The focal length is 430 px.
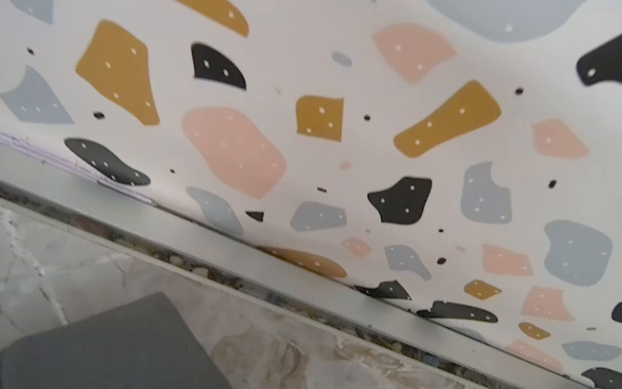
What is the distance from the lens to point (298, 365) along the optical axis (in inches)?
9.78

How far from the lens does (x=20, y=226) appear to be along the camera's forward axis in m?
0.241

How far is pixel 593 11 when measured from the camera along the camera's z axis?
5.34 inches

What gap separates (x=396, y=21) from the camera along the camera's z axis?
159 mm

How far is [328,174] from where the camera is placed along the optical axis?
232 millimetres

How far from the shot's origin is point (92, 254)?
0.797 ft

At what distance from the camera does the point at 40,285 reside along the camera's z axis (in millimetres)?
228

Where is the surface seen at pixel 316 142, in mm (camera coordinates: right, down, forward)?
(4, -24, 217)

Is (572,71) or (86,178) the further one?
(86,178)

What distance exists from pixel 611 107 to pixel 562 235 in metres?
0.080

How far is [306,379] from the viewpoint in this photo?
247 mm

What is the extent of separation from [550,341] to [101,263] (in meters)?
0.299

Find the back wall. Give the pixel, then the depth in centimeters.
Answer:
[476,94], 17.1 centimeters

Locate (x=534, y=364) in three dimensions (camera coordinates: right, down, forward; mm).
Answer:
(178, 127, 324)

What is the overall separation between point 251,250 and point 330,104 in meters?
0.126

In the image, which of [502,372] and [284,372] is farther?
[502,372]

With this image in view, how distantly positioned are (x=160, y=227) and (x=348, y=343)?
0.132 m

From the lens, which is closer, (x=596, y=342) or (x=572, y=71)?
(x=572, y=71)
